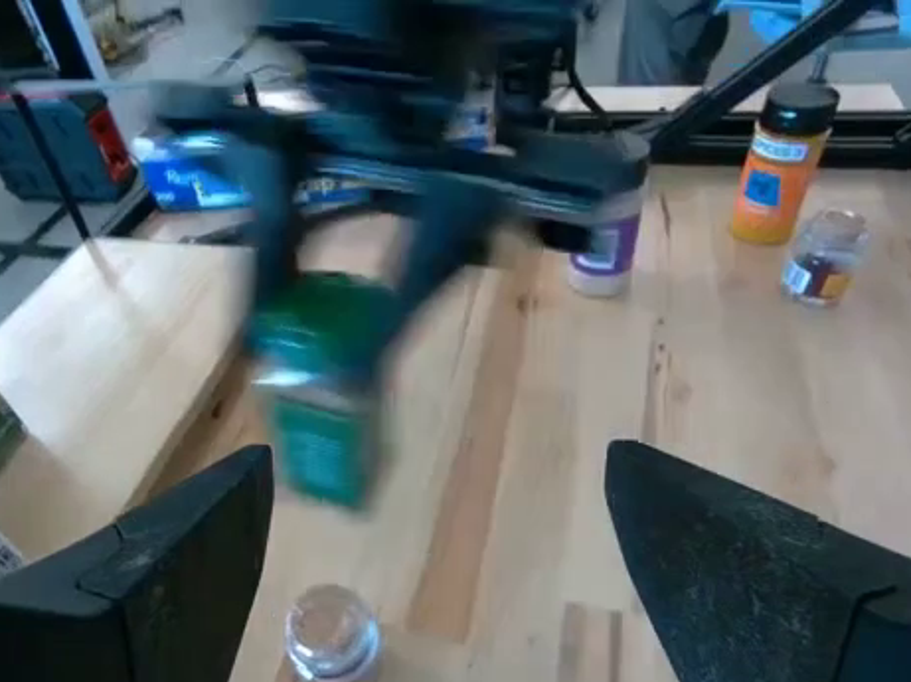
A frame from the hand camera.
The green-lidded spice jar near (311,329) sits 22.0 cm from the camera.
The off-center distance of the green-lidded spice jar near (311,329) from the gripper centerline is 3.2 cm left.
